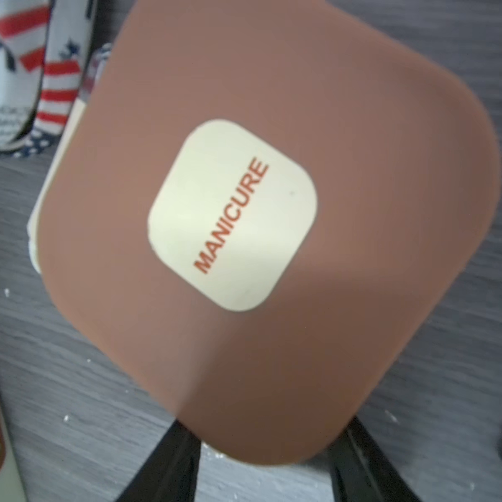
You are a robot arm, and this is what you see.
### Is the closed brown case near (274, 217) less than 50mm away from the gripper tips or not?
Nope.

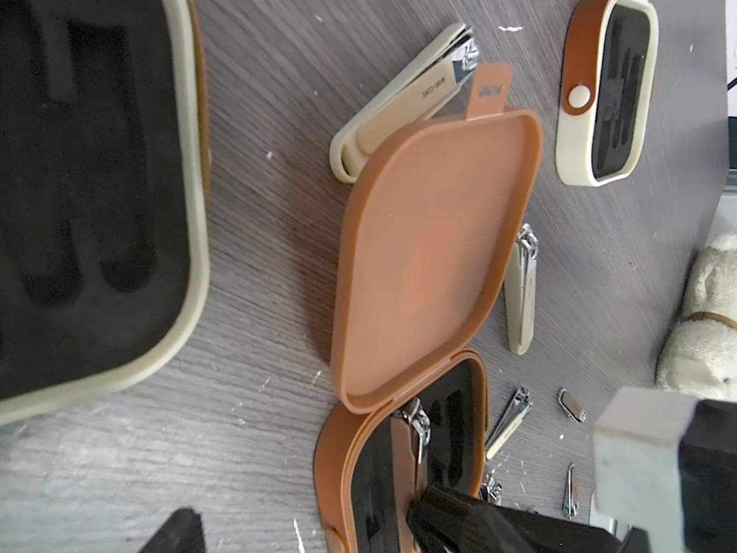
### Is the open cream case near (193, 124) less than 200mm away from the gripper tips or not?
Yep.

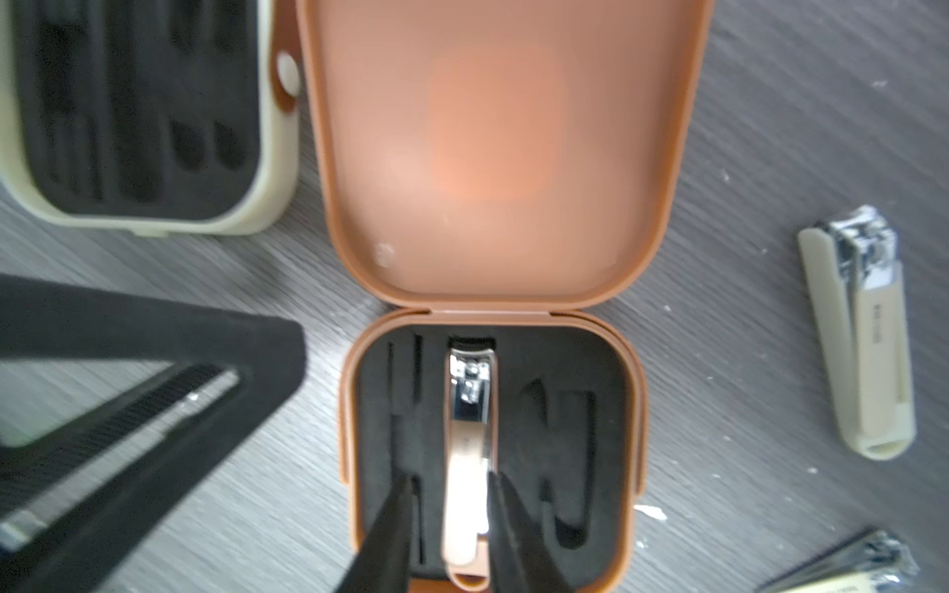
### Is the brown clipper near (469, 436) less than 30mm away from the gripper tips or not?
Yep.

